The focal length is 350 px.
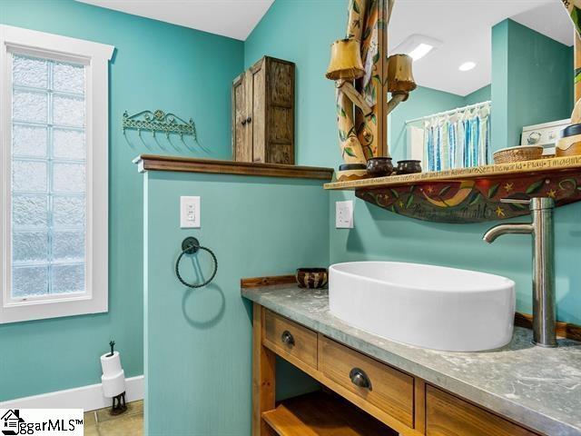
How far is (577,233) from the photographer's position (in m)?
0.84

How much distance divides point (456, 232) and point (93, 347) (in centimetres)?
229

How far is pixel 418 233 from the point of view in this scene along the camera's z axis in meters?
1.25

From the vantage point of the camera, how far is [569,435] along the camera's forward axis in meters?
0.49

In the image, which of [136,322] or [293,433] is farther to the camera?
[136,322]

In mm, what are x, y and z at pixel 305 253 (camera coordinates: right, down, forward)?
(71, 169, 1660)

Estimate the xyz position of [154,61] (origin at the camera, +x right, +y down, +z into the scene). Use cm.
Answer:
(-95, -110, 246)

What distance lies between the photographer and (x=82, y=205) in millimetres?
2287

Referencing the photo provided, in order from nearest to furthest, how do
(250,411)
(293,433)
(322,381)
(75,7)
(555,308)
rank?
(555,308) < (322,381) < (293,433) < (250,411) < (75,7)

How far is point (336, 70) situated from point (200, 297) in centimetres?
104

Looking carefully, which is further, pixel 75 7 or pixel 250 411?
pixel 75 7

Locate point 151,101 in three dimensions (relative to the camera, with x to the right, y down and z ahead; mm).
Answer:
(-970, -812, 2451)

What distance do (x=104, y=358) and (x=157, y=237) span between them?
1350 millimetres

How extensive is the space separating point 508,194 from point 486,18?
0.52m

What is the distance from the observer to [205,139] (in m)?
2.65

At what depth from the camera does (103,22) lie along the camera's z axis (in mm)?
2314

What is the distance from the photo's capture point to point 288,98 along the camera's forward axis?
2.05 metres

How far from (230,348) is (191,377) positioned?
185 mm

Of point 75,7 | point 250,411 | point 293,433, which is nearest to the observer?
point 293,433

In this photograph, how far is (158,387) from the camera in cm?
135

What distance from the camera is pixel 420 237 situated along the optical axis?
124cm

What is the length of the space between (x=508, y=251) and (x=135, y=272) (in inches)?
87.0
